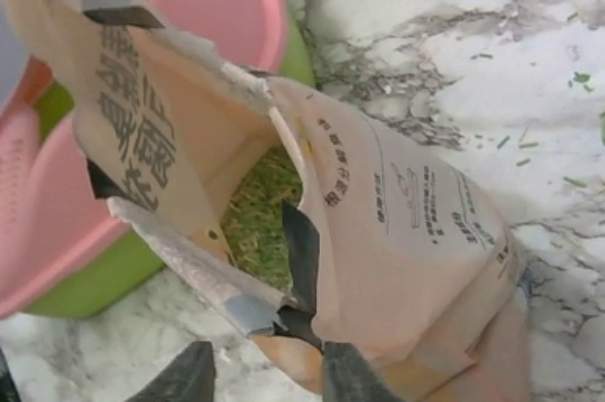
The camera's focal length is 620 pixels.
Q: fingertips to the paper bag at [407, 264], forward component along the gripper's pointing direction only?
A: That'd be 4.1 cm.
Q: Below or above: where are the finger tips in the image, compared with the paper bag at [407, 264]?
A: The finger tips appear below the paper bag at [407, 264] in the image.
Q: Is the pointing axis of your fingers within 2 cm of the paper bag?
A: Nope.
